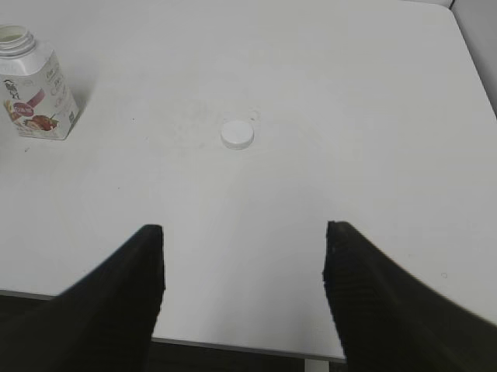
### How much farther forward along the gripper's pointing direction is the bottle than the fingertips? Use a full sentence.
Measured along the approach axis, the fingertips are short of the bottle by 28.2 cm.

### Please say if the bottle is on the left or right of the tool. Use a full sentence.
With the gripper as reference, the bottle sits to the left.

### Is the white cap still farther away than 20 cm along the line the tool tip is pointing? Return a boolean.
true

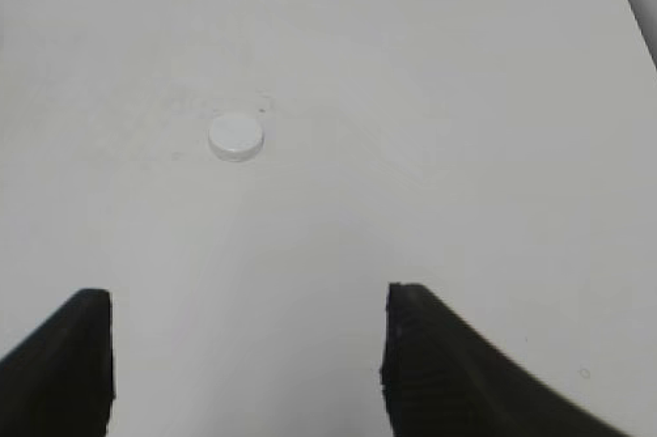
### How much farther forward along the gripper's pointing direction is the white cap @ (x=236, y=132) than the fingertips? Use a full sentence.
Measured along the approach axis, the fingertips are short of the white cap @ (x=236, y=132) by 31.1 cm.

